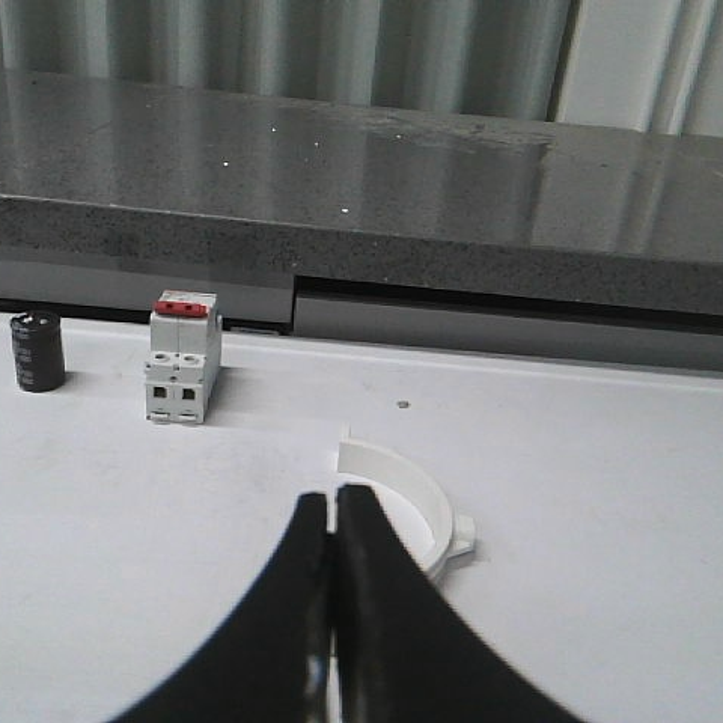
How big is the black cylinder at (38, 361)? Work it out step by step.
Real size ≈ 5.3 cm
Edges: (33, 310), (41, 390)
Size in pixels = √((41 - 33)² + (390 - 310)²) = 80 px
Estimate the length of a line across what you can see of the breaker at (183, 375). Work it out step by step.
Real size ≈ 8.2 cm
Edges: (183, 292), (183, 422)
Size in pixels = 422 - 292 = 130 px
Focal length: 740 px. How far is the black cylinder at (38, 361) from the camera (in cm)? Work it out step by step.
Depth = focal length × real size / size in pixels = 740 × 5.3 / 80 = 49.0 cm
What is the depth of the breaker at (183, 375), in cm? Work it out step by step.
Depth = focal length × real size / size in pixels = 740 × 8.2 / 130 = 46.7 cm
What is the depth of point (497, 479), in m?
0.446
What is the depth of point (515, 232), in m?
0.568
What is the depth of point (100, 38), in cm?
102.3
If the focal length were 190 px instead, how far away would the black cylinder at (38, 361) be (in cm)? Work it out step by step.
Depth = focal length × real size / size in pixels = 190 × 5.3 / 80 = 12.6 cm
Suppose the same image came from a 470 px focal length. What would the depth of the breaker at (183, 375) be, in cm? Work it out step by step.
Depth = focal length × real size / size in pixels = 470 × 8.2 / 130 = 29.6 cm
